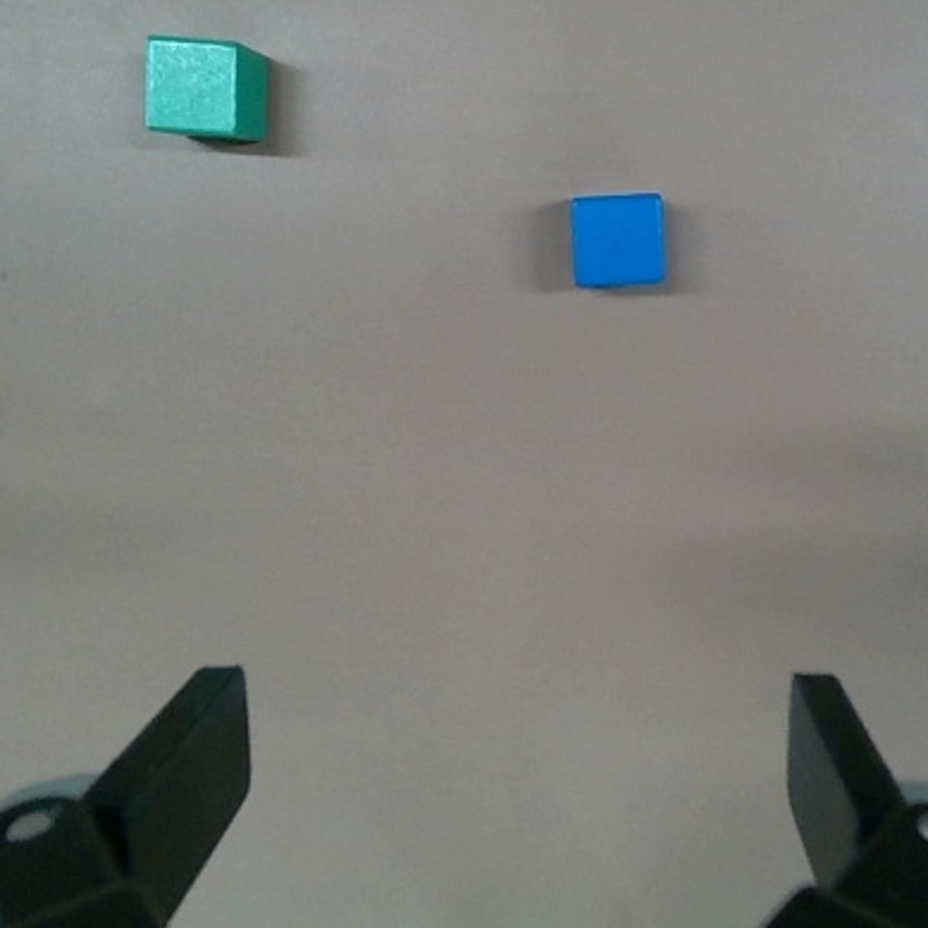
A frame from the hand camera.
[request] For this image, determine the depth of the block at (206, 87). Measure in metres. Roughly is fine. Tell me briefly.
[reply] The block at (206, 87) has a depth from the camera of 0.49 metres.
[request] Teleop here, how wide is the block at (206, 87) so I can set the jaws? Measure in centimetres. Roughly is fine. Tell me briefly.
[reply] The block at (206, 87) measures 6 centimetres across.
